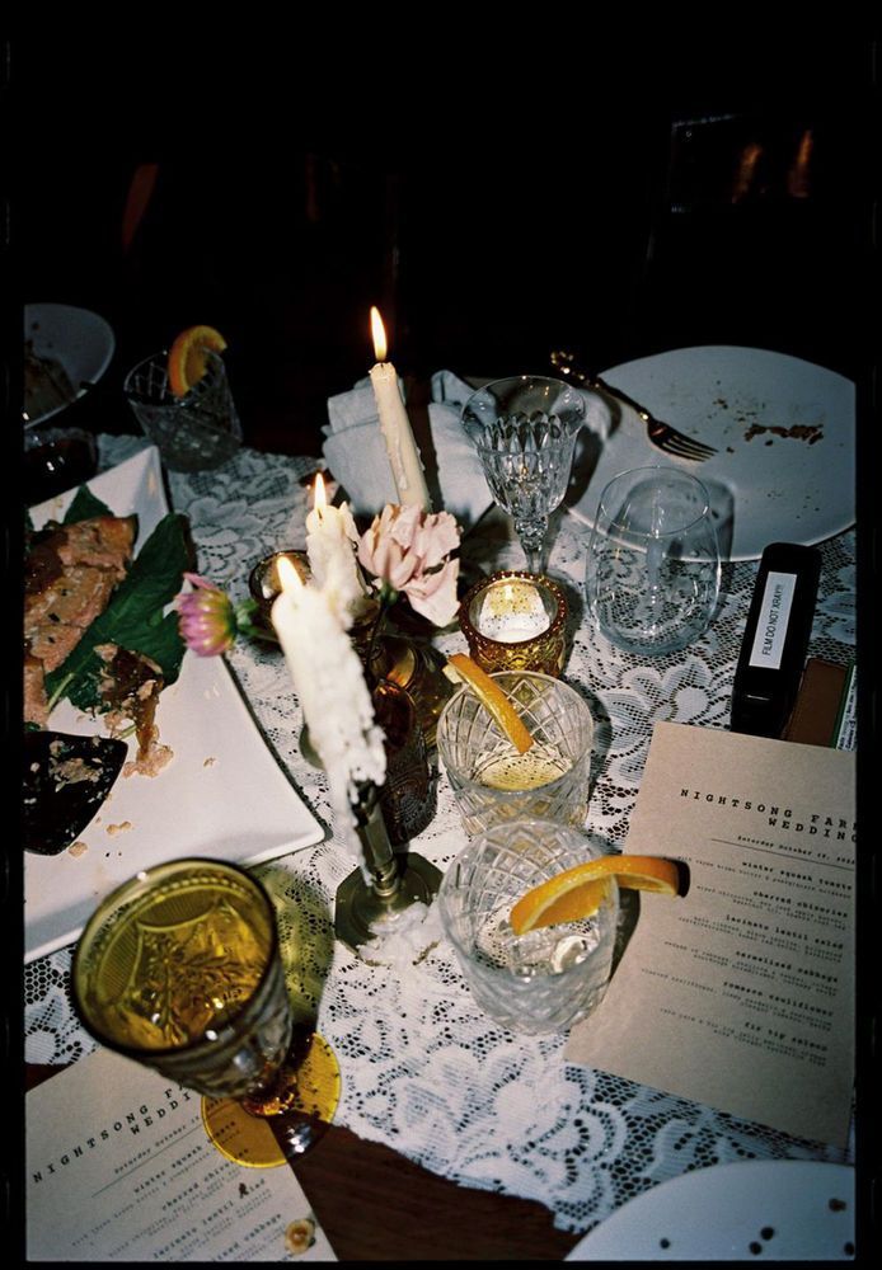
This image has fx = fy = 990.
The spot at (402, 899) and the stemmed wine glass seen at (209, 1003): distance (inches)? Roughly is fine. Reply in plain English. Just about 4 inches.
The kraft paper menu card seen at (741, 932) is how far from the camera (inches)? Roughly is fine. Reply in plain English. The depth is 17 inches.
distance from camera to the spot at (402, 899) (inches)? Roughly is fine. Reply in plain English. Looks like 19 inches.
the depth at the green leaf garnish seen at (132, 619) (inches)? Roughly is fine. Reply in plain English. Close to 24 inches.
